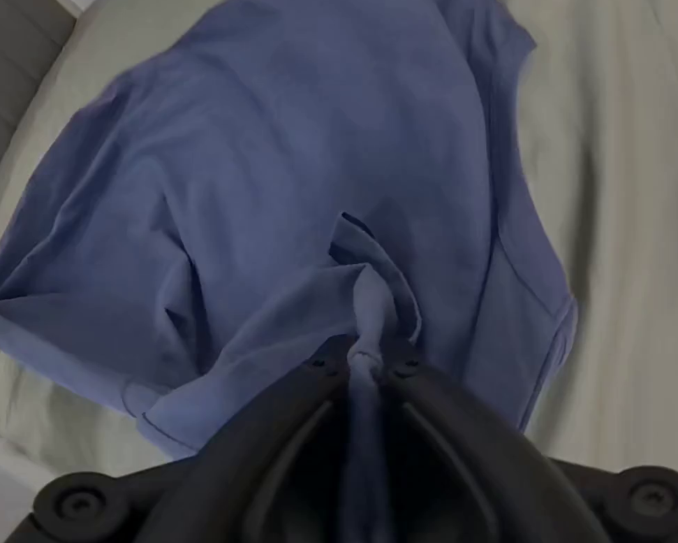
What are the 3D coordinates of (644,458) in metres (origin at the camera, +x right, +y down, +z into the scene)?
(0.138, 0.098, 0.141)

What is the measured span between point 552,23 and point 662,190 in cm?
14.7

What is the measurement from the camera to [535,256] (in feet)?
0.547

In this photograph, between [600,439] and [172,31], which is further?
[172,31]

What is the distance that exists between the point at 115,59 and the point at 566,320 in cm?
72.4

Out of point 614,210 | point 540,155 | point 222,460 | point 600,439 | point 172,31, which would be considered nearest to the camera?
point 222,460

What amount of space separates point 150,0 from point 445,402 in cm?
84.0

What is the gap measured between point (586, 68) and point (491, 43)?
66mm

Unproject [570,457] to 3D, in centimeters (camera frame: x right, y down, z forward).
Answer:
(10.5, 9.4, 15.8)

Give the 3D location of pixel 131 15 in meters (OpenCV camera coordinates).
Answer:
(-0.432, -0.483, 0.611)

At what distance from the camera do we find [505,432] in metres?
0.071

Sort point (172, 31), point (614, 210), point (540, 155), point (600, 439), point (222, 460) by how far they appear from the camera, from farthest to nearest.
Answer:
point (172, 31) > point (540, 155) > point (614, 210) > point (600, 439) > point (222, 460)

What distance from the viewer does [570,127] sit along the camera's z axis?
0.196m

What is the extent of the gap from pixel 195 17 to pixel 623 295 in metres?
0.577

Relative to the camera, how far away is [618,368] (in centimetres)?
15.8

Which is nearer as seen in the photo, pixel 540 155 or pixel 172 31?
pixel 540 155

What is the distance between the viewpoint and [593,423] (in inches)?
6.19

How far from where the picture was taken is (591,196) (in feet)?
0.598

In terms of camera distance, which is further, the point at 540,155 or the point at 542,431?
the point at 540,155

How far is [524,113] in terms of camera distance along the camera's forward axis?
21.1 centimetres

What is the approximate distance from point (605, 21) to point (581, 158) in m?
0.120

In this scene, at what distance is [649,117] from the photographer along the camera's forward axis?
17.3cm

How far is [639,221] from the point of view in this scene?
0.549ft
